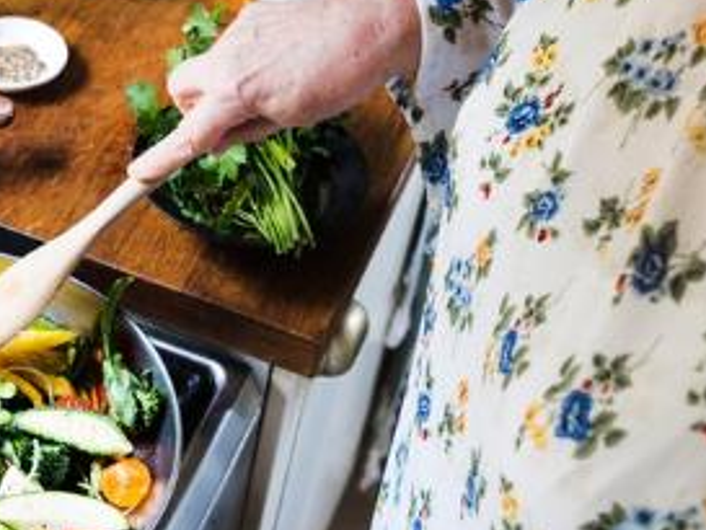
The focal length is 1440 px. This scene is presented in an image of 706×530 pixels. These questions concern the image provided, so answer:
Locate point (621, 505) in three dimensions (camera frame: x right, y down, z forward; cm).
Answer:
(13, 11, 72)

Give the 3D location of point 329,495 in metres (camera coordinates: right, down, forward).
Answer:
(-0.03, 0.27, 1.76)

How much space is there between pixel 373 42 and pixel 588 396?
1.22 feet

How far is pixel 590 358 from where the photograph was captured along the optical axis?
75 cm

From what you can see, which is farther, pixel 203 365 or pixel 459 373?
pixel 203 365

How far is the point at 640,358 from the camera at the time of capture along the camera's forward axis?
2.39ft

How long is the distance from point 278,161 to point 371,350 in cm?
50

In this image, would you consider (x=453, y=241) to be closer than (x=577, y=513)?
No

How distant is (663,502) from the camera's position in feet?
2.32

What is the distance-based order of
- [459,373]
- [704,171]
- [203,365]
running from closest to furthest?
[704,171] → [459,373] → [203,365]

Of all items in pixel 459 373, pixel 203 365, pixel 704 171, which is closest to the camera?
pixel 704 171

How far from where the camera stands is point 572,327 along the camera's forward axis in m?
0.76

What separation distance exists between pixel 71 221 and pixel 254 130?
0.18 metres

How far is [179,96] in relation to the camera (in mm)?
1026

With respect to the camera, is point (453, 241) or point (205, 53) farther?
point (205, 53)

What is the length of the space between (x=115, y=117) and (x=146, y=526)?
1.36 ft

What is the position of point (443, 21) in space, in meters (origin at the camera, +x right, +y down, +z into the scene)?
(0.06, -0.17, 1.03)

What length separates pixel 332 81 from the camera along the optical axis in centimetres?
101

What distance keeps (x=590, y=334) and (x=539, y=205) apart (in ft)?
0.30

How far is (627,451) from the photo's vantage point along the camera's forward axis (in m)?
0.72

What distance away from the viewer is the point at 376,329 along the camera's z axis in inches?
57.9

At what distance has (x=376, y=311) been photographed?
4.65 feet

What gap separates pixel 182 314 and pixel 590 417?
0.41m
